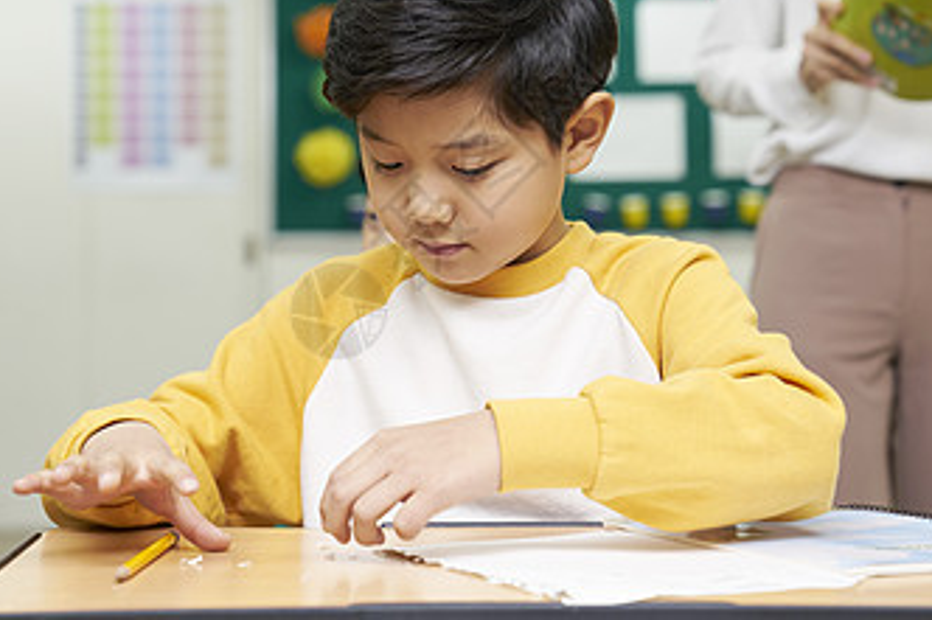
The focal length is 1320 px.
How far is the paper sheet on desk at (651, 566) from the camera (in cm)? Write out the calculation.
Edges: (391, 548), (857, 581)
True span parallel to the image plane ≈ 25.3 cm
Span in pixels = √((857 - 391)² + (581 - 548)²) = 467 px
Depth = focal length · true span / span in pixels = 1320 · 25.3 / 467 = 71.5 cm
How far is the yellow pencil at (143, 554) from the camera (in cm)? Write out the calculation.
Edges: (115, 579), (178, 535)
True span parallel to the image plane ≈ 4.4 cm
Span in pixels = √((178 - 115)² + (579 - 535)²) = 77 px
Depth = focal length · true span / span in pixels = 1320 · 4.4 / 77 = 75.4 cm
